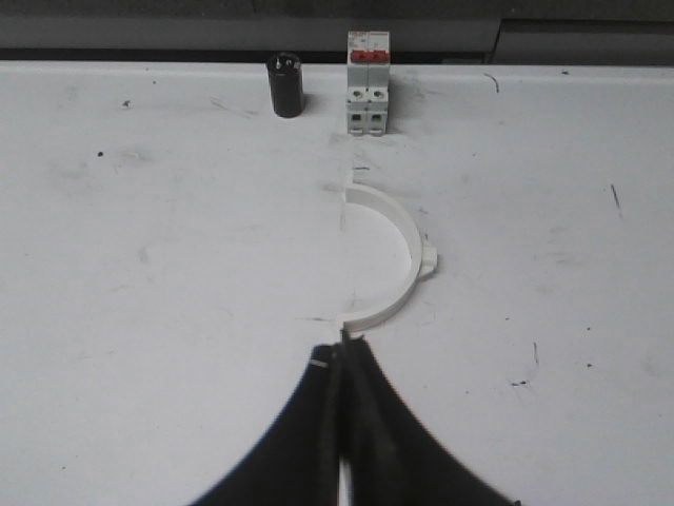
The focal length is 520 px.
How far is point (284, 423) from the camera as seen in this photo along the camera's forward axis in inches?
3.19

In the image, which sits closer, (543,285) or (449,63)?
(543,285)

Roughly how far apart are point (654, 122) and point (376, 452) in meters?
0.507

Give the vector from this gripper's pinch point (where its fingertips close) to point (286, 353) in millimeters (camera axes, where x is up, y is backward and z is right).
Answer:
(-48, -249, -36)

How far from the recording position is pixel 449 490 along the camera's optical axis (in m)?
0.063

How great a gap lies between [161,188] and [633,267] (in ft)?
1.251

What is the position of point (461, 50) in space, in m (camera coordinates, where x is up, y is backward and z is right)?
(0.189, -0.518, 0.127)

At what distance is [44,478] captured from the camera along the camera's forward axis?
12.82 inches

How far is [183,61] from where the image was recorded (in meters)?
0.540

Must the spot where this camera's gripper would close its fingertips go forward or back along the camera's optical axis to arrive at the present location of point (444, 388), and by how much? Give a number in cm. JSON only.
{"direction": "forward", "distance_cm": 23.3}

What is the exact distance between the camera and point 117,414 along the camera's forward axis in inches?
13.59

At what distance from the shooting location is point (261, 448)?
74 mm

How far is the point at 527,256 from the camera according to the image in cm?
40.1

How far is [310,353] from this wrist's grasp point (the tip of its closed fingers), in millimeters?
254

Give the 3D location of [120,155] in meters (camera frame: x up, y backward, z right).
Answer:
(0.076, -0.464, -0.190)

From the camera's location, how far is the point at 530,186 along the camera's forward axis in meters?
0.437

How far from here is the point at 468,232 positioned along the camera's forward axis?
1.359 ft

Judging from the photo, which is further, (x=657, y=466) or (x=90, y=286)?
(x=90, y=286)

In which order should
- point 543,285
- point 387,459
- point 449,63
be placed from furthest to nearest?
point 449,63
point 543,285
point 387,459

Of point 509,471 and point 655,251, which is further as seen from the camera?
point 655,251

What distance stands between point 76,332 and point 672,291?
0.433 m

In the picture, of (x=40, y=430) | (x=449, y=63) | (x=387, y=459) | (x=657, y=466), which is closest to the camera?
(x=387, y=459)

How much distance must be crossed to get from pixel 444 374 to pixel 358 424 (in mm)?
289

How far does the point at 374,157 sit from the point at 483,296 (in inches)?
6.14

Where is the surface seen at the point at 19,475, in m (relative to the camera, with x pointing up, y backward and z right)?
(-0.147, -0.326, -0.197)

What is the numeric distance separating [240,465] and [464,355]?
0.312 m

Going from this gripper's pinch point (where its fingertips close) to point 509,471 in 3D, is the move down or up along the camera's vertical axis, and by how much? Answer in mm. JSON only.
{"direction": "down", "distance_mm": 110}
